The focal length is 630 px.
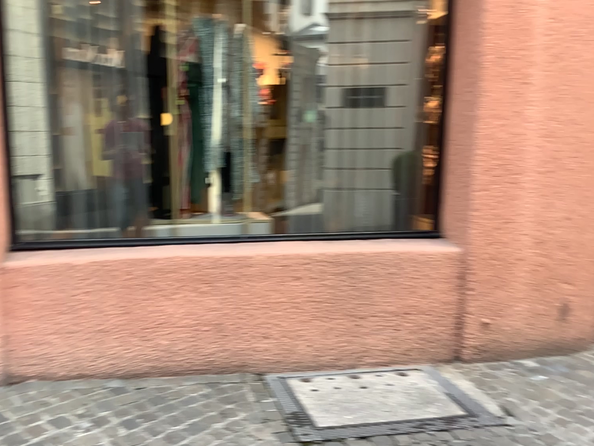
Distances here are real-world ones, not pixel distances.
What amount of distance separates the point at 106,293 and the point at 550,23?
268 centimetres

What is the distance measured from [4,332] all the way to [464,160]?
249 cm

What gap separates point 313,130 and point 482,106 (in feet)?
3.05

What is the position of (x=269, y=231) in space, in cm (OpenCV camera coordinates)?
(-17, 5, 378)

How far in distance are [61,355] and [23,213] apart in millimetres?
834

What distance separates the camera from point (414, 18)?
374 centimetres

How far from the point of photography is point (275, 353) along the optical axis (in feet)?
10.7

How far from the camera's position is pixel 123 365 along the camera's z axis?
121 inches

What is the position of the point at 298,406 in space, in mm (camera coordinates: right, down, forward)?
(8, 839, 2859)

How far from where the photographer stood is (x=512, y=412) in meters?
2.94

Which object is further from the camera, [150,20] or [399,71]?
[399,71]

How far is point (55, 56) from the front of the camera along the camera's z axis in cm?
323

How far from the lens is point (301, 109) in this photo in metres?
3.61

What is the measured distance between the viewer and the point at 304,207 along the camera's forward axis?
12.1 ft

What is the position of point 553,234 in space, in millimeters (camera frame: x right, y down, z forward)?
(1436, 65, 3578)

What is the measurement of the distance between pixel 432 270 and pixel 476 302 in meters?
0.32

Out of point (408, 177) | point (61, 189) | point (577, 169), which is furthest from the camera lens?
point (408, 177)

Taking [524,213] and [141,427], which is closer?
[141,427]

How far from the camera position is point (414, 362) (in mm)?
3480

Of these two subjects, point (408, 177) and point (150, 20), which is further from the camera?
point (408, 177)

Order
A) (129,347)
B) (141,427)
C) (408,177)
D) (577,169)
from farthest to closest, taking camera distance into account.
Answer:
(408,177)
(577,169)
(129,347)
(141,427)

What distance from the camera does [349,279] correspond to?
3.34 meters

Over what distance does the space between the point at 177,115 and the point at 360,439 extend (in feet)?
6.82
